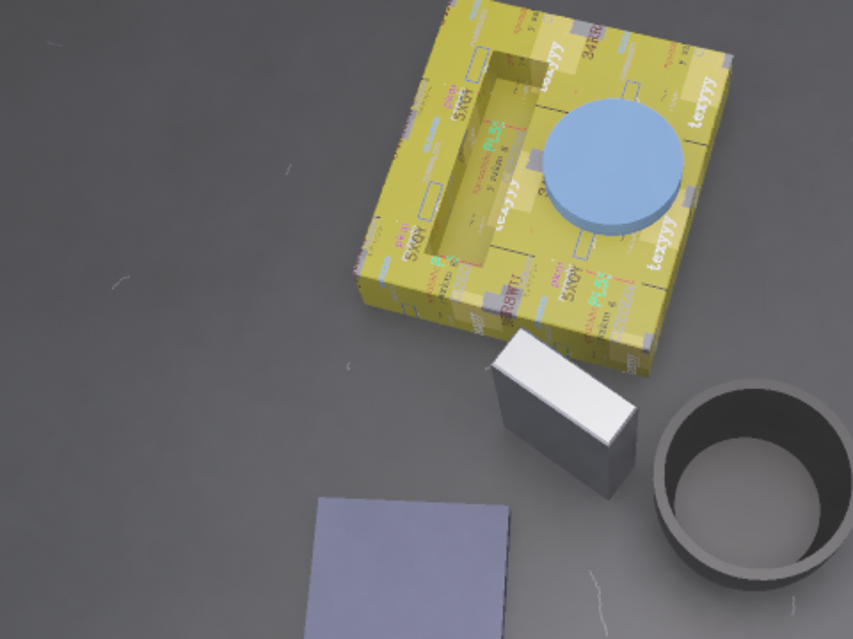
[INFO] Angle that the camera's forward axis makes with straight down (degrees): 21
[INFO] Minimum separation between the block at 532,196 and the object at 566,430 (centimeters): 1.6
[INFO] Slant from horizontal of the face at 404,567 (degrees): 0
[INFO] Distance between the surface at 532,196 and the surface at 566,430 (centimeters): 9.2
